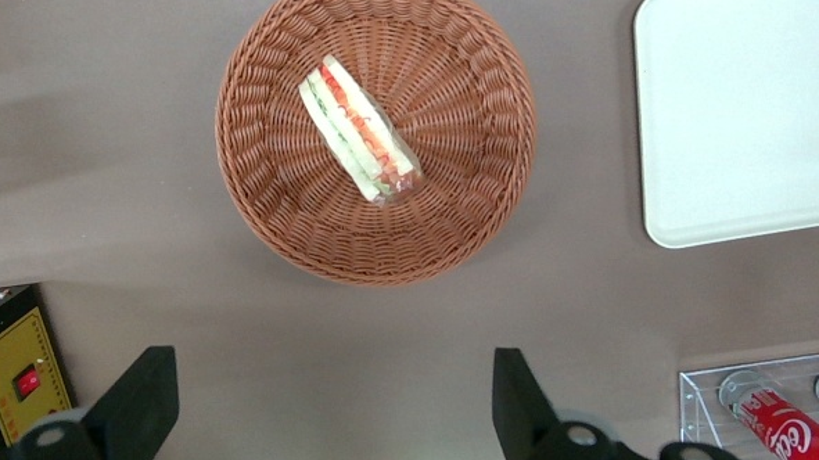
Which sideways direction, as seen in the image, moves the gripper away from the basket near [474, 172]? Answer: left
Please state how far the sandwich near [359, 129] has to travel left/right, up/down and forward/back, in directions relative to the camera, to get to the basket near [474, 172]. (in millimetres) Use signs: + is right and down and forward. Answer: (113, 34, 91)
